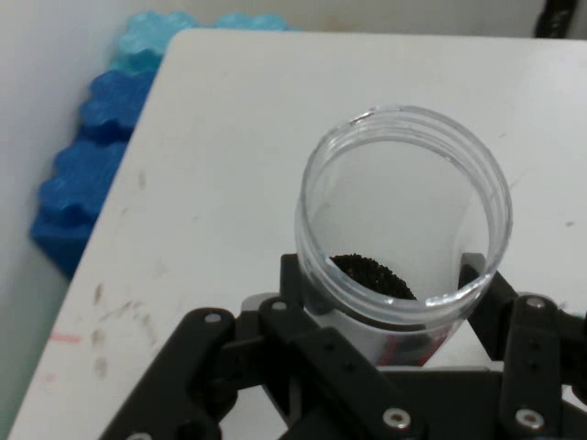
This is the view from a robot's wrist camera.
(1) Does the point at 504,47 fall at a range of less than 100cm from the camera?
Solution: Yes.
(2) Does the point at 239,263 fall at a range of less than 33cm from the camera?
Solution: No.
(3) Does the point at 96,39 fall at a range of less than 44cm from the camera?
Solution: No.
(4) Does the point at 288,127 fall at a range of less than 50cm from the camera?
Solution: No.
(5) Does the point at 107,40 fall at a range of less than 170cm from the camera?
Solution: Yes.
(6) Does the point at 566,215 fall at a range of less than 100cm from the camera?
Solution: Yes.
